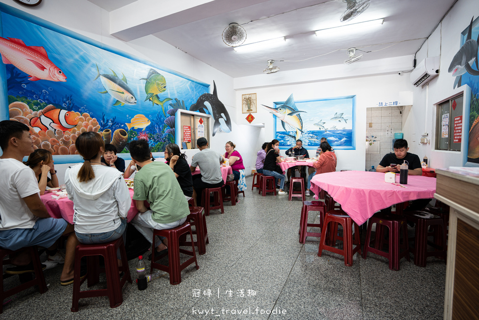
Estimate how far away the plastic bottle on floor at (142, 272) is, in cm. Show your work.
Edge pixels: (140, 255), (142, 290)
True span ≈ 30.2 cm
Span in the image = sqrt((142 - 140)^2 + (290 - 255)^2) = 35 px
Focal length ≈ 230 px
Depth = focal length * true span / span in the image = 230 * 30.2 / 35 = 198.5 cm
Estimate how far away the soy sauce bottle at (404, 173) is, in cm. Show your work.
Edge pixels: (404, 160), (403, 184)
True span ≈ 25.1 cm
Span in the image = sqrt((404 - 403)^2 + (184 - 160)^2) = 24 px
Depth = focal length * true span / span in the image = 230 * 25.1 / 24 = 240.5 cm
